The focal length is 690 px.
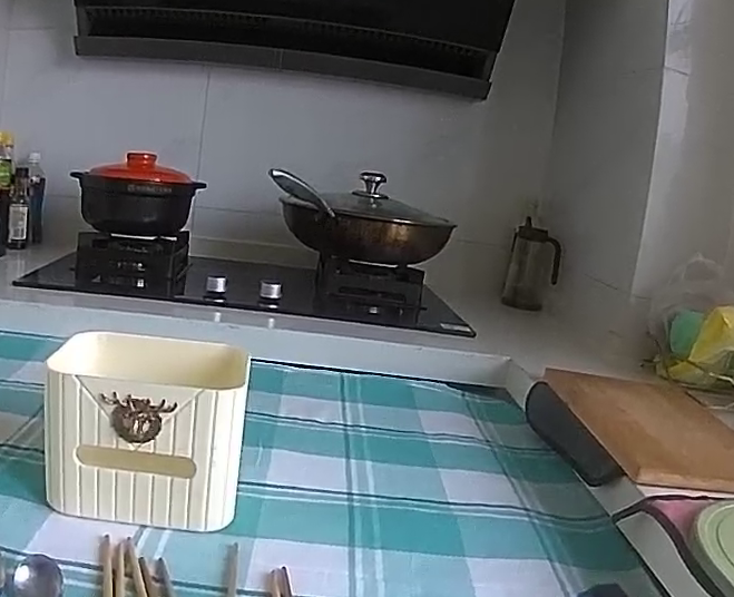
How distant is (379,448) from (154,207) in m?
0.64

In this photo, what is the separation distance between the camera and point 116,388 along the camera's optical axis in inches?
18.76

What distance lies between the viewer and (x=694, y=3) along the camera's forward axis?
100.3 cm

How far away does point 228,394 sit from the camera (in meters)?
0.49

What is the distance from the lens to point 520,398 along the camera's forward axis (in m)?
0.93

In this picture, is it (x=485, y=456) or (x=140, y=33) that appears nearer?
(x=485, y=456)

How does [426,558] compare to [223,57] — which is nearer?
[426,558]

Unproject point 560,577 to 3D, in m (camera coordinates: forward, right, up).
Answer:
(0.522, 0.167, -0.226)

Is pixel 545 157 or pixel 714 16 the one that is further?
pixel 545 157

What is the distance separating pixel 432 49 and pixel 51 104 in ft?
2.73

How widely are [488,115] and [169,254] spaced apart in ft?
2.55

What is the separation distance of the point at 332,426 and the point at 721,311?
1.888ft

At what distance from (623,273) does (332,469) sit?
69.7 centimetres

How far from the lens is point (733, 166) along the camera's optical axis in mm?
1064

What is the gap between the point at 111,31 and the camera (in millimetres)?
1279

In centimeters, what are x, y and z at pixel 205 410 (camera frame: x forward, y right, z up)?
(49.0, -11.9, -8.2)

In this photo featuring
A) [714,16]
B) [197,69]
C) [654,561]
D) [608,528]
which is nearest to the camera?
[654,561]

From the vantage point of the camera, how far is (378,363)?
96.8 cm

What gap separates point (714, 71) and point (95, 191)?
1094 mm

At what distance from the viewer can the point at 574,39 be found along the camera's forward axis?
1410 mm

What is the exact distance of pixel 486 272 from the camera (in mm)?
1557

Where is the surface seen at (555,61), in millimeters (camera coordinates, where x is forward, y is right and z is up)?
(1488, 444, 554)

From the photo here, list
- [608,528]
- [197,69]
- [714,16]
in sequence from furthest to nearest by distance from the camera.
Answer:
[197,69], [714,16], [608,528]
